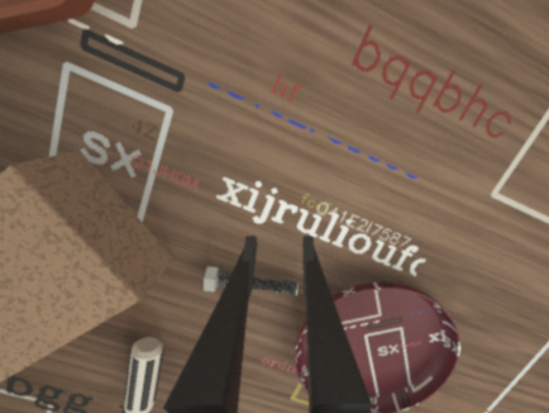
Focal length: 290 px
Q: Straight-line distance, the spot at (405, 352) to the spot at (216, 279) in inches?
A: 6.1 inches
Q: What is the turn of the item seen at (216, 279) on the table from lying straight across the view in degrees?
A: 7 deg
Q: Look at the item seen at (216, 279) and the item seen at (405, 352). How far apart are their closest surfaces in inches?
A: 0.6 inches
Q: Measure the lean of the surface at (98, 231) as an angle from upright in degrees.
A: 0 deg
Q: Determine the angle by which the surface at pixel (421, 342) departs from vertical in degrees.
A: 90 deg
